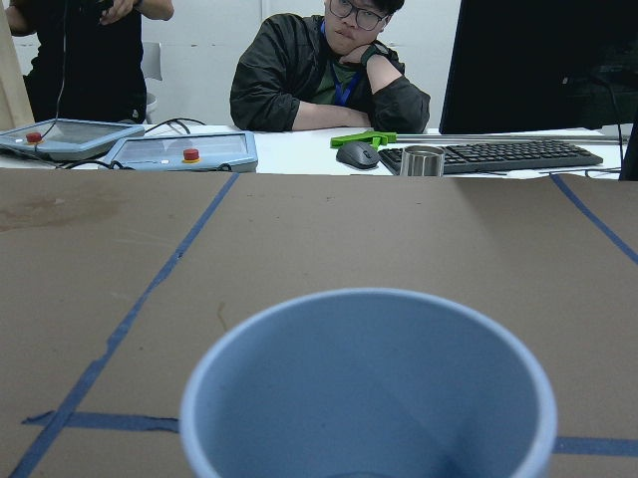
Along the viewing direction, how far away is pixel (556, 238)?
43.9cm.
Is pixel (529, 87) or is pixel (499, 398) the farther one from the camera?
Pixel (529, 87).
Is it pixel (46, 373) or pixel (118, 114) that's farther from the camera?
Pixel (118, 114).
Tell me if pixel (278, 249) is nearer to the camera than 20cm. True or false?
False.
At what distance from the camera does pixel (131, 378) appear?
27.4cm.
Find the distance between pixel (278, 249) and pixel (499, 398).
29.7cm.
